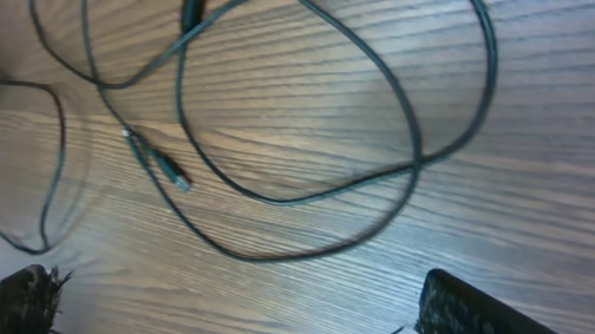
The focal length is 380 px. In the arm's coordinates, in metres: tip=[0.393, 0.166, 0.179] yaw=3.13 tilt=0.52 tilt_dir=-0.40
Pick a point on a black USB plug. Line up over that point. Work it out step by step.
Black USB plug: pixel (193, 7)
Going straight down, the gripper lands at: (375, 141)
Offset right in the image ≈ -0.141 m
Offset up in the image ≈ 0.090 m
Image right, in the arm's axes = (cos(yaw), sin(yaw)) = (cos(3.13), sin(3.13)) = (-1.000, 0.012)
Image up, in the arm's axes = (-sin(yaw), cos(yaw)) = (-0.012, -1.000)
Move = offset right · image right + offset up · image up = -0.141 · (-1.000, 0.012) + 0.090 · (-0.012, -1.000) = (0.140, -0.092) m
New position = tip + move = (0.393, 0.166) + (0.140, -0.092) = (0.533, 0.074) m
Distance to move = √(0.140² + (-0.092)²) = 0.168 m
Lined up before moving (within 0.02 m)? 0.168 ≥ 0.02, so no
